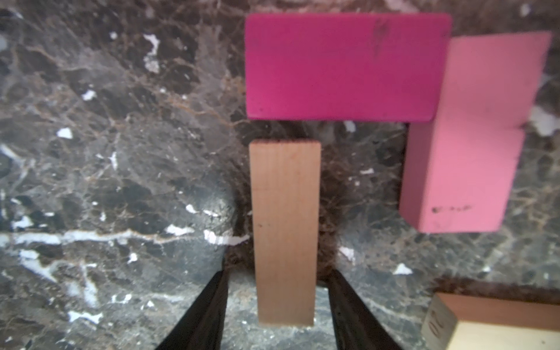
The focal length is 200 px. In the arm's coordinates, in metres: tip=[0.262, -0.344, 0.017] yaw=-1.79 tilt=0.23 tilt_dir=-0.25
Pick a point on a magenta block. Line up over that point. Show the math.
Magenta block: pixel (342, 66)
Where the gripper would land: (275, 280)
Gap right in the picture: about 0.021 m
Gap up in the picture: about 0.087 m
Picture right, in the arm's axes = (cos(yaw), sin(yaw)) = (cos(-1.79), sin(-1.79)) = (-0.217, -0.976)
Picture up, in the arm's axes = (-sin(yaw), cos(yaw)) = (0.976, -0.217)
Move = gap right * picture right + gap up * picture up = 0.021 * (-0.217, -0.976) + 0.087 * (0.976, -0.217) = (0.080, -0.039) m
Target = tip + move = (0.262, -0.344) + (0.080, -0.039) = (0.342, -0.383) m
Distance to move = sqrt(0.080^2 + (-0.039)^2) = 0.089 m
Lined up before moving (within 0.02 m)? 0.089 >= 0.02, so no
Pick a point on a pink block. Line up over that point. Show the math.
Pink block: pixel (472, 151)
Where the gripper would land: (275, 280)
Gap right in the picture: about 0.065 m
Gap up in the picture: about 0.062 m
Picture right, in the arm's axes = (cos(yaw), sin(yaw)) = (cos(-1.79), sin(-1.79)) = (-0.217, -0.976)
Picture up, in the arm's axes = (-sin(yaw), cos(yaw)) = (0.976, -0.217)
Move = gap right * picture right + gap up * picture up = 0.065 * (-0.217, -0.976) + 0.062 * (0.976, -0.217) = (0.046, -0.077) m
Target = tip + move = (0.262, -0.344) + (0.046, -0.077) = (0.308, -0.421) m
Distance to move = sqrt(0.046^2 + (-0.077)^2) = 0.090 m
Lined up before moving (within 0.02 m)? 0.090 >= 0.02, so no
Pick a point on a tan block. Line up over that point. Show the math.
Tan block: pixel (285, 233)
Where the gripper would land: (275, 280)
Gap right in the picture: about 0.003 m
Gap up in the picture: about 0.032 m
Picture right, in the arm's axes = (cos(yaw), sin(yaw)) = (cos(-1.79), sin(-1.79)) = (-0.217, -0.976)
Picture up, in the arm's axes = (-sin(yaw), cos(yaw)) = (0.976, -0.217)
Move = gap right * picture right + gap up * picture up = 0.003 * (-0.217, -0.976) + 0.032 * (0.976, -0.217) = (0.031, -0.010) m
Target = tip + move = (0.262, -0.344) + (0.031, -0.010) = (0.293, -0.354) m
Distance to move = sqrt(0.031^2 + (-0.010)^2) = 0.033 m
Lined up before moving (within 0.02 m)? 0.033 >= 0.02, so no
